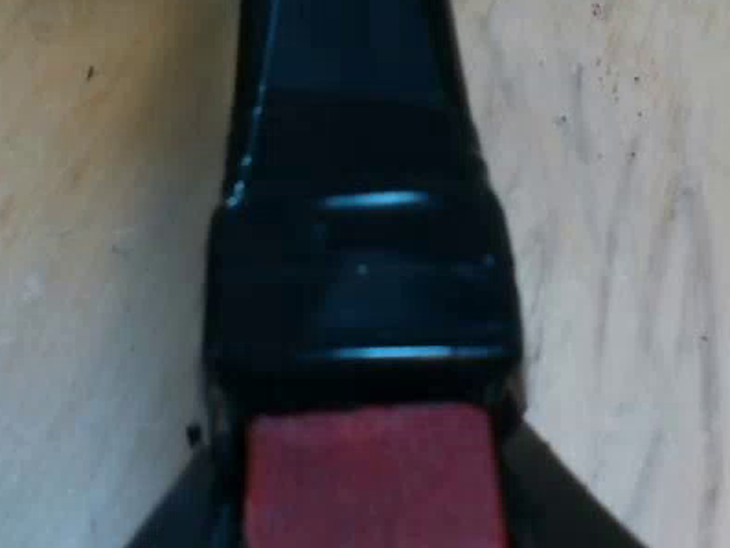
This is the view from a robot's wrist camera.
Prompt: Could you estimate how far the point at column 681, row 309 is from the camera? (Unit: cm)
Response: Its depth is about 23.3 cm.

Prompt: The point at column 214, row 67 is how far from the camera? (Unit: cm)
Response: It's about 25.3 cm away.

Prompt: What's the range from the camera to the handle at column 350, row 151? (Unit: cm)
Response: Roughly 9.6 cm from the viewpoint.

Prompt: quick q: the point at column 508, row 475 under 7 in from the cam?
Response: Yep

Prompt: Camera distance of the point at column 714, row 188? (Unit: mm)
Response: The depth is 248 mm.

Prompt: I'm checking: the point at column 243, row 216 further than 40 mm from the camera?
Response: Yep

